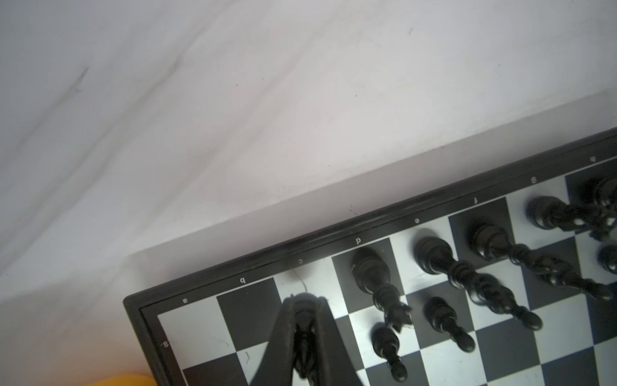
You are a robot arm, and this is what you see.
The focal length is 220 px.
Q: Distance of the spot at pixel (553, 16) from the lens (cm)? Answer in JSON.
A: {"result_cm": 13.5}
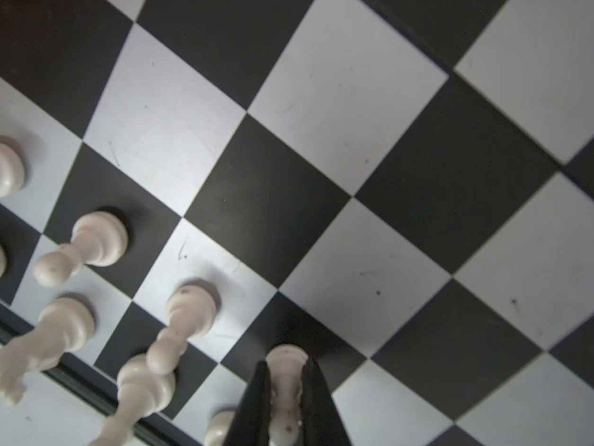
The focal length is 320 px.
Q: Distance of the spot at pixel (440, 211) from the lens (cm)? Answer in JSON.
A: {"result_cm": 8.7}
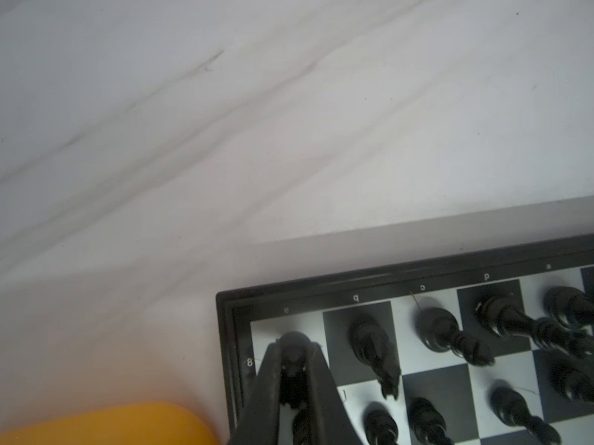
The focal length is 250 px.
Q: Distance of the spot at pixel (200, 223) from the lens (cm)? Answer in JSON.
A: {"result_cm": 14.4}
